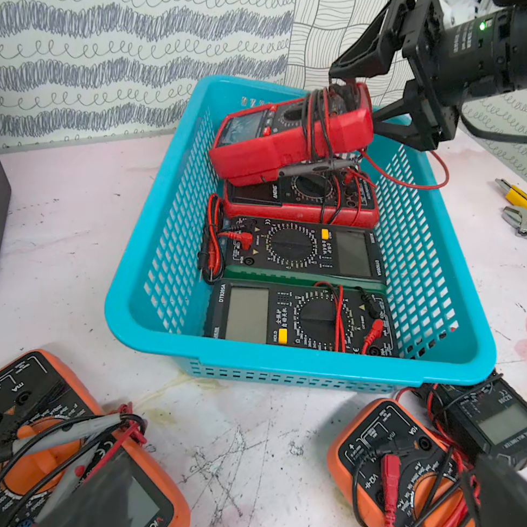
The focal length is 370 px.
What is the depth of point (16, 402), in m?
0.25
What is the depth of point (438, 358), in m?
0.29
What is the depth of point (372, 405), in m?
0.29
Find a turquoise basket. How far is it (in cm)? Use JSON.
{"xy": [157, 302], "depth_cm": 27.1}
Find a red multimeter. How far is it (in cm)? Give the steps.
Location: (262, 137)
Endpoints: (283, 103), (299, 162)
Apparent size = √((299 − 283)² + (162 − 103)²) = 61 px
Physical size ≈ 6.5 cm
Depth = focal length × physical size ÷ apparent size = 370 × 6.5 ÷ 61 = 39.4 cm
